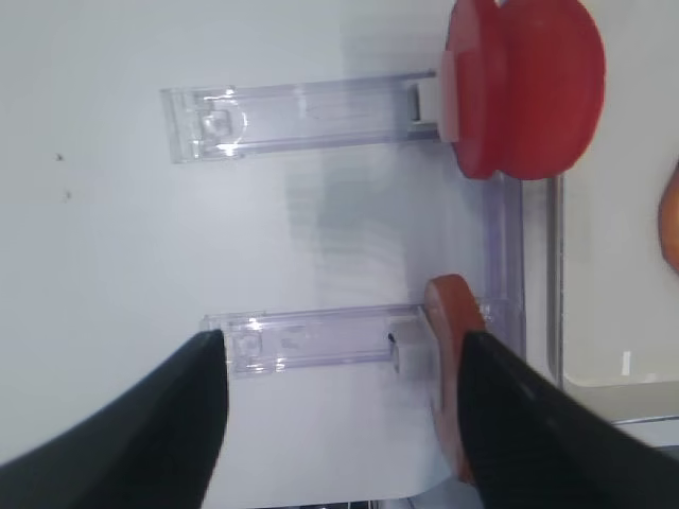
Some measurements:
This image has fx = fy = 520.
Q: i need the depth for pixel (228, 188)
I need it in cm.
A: The camera is 28.8 centimeters from pixel (228, 188).
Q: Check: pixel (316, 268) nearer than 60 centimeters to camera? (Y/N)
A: Y.
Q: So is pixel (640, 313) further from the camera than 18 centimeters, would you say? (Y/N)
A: Y.
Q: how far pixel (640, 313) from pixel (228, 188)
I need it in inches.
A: approx 9.8 inches
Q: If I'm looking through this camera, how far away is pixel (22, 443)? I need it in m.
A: Close to 0.319 meters.
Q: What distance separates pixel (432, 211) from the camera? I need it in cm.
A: It's roughly 29.2 centimeters from the lens.
